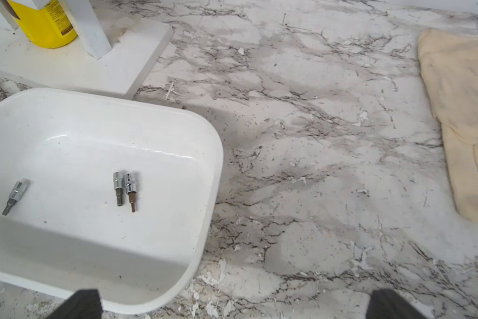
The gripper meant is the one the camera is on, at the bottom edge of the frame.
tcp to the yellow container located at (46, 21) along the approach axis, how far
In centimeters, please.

31.6 cm

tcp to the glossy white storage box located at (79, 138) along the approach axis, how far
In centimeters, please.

23.9 cm

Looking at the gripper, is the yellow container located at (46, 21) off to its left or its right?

Left

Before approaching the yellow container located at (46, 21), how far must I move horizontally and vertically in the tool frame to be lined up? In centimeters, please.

Left by 22.6 cm and up by 5.5 cm

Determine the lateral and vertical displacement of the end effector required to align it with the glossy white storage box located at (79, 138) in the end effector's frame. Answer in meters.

Left by 0.173 m and down by 0.057 m

